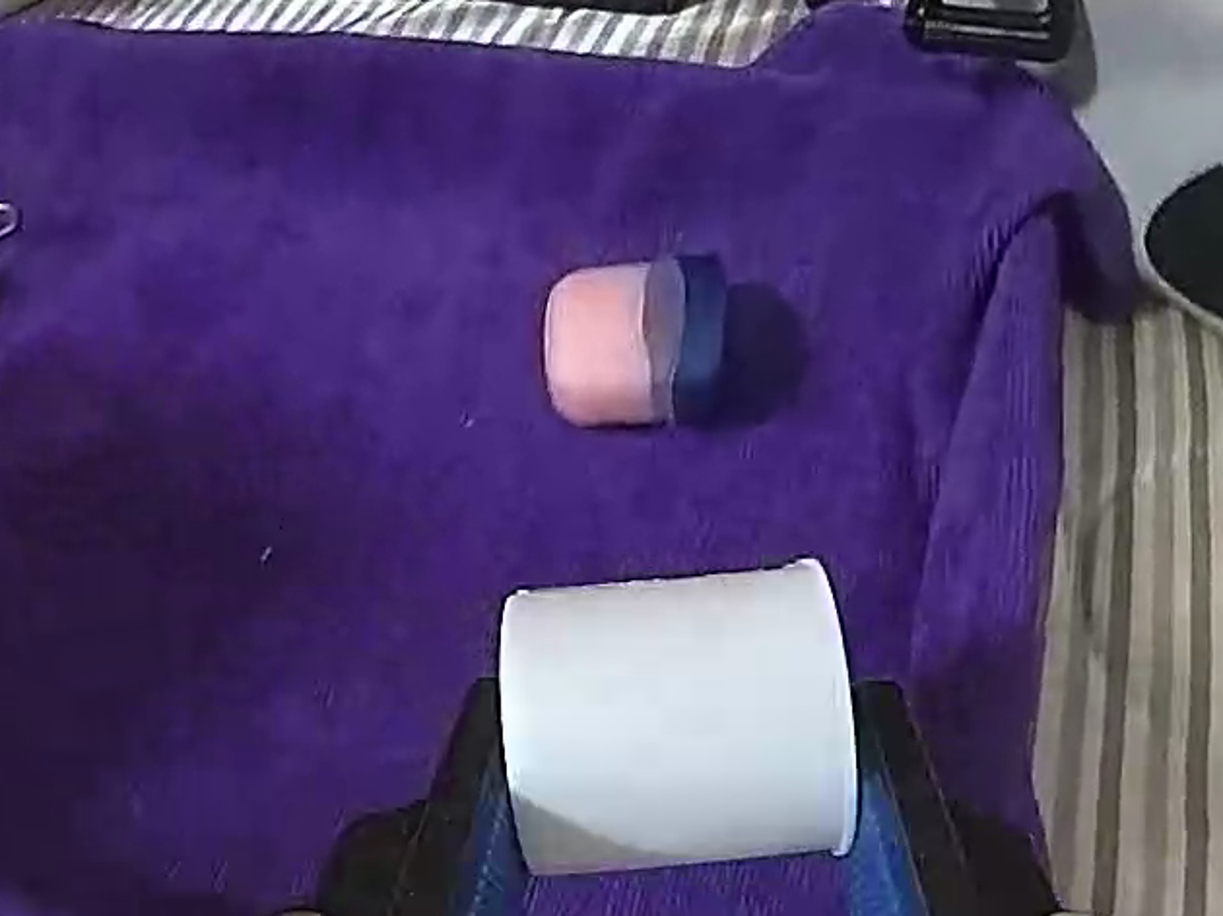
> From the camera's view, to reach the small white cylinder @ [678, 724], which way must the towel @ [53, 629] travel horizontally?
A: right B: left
A
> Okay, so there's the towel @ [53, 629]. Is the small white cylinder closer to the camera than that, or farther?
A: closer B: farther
A
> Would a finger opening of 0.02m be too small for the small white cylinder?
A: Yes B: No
A
